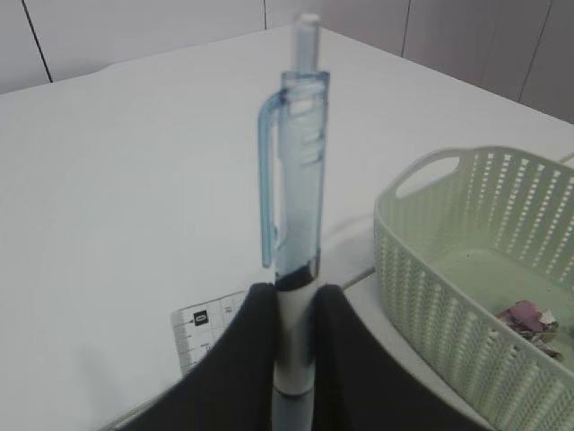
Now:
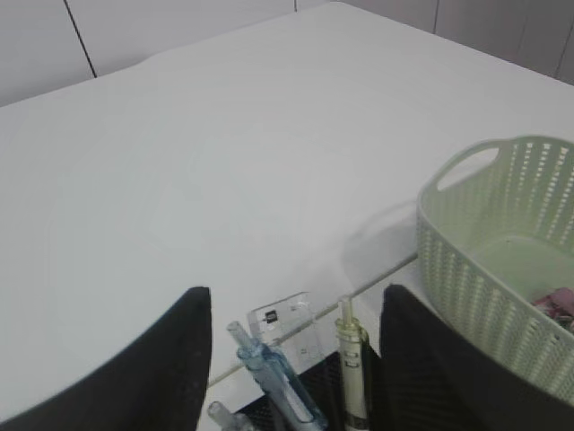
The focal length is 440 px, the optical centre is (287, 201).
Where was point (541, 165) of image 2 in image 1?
[501, 177]
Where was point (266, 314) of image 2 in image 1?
[195, 315]
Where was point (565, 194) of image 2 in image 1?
[525, 207]
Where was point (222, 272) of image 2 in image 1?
[169, 283]
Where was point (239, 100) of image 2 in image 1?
[202, 109]
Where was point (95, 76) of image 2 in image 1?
[51, 81]
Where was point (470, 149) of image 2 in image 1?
[429, 156]
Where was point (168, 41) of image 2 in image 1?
[131, 50]
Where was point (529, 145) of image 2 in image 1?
[490, 155]
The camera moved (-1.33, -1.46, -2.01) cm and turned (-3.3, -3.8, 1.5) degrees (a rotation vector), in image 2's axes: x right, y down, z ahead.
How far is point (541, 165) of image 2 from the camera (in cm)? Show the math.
In image 1: (501, 177)
Lens distortion: small
Corrected for the turn = (501, 177) rotated by (3.3, 3.8, -1.5) degrees = (539, 144)
Shift in y = 144 - 165 = -21 px
Pixels from centre = 144 - 201 = -57 px
Depth = (focal length * move down - pixels from centre * move ahead) / shift = (440 * (-1.46) - (-57) * (-2.01)) / (-21) = (-642.4 - 114.57) / (-21) = -756.97 / (-21) = 36.0 cm
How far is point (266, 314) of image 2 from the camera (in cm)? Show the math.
In image 1: (195, 315)
Lens distortion: small
Corrected for the turn = (195, 315) rotated by (3.3, 3.8, -1.5) degrees = (229, 289)
Shift in x = 229 - 266 = -37 px
Pixels from centre = 229 - 287 = -58 px
Depth = (focal length * move right - pixels from centre * move ahead) / shift = (440 * (-1.33) - (-58) * (-2.01)) / (-37) = (-585.2 - 116.58) / (-37) = -701.78 / (-37) = 19.0 cm
